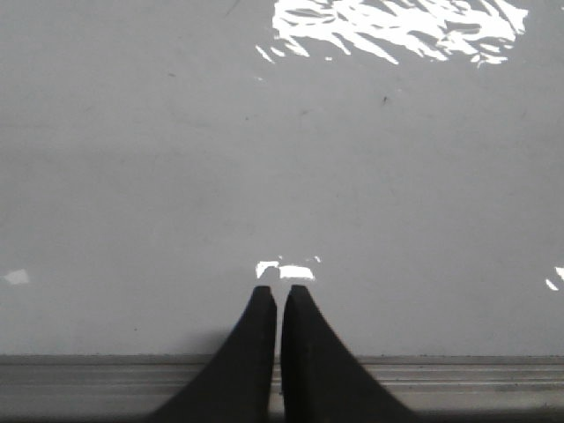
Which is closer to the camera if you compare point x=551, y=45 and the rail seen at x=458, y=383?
I'd say the rail seen at x=458, y=383.
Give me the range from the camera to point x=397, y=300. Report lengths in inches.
About 5.9 in.
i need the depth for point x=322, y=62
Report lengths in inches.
Depth: 6.4 in.
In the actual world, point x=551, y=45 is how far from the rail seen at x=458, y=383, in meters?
Around 0.137 m.
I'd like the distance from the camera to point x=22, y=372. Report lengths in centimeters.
That's 13.1 cm.
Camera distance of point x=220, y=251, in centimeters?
14.5 cm or so.
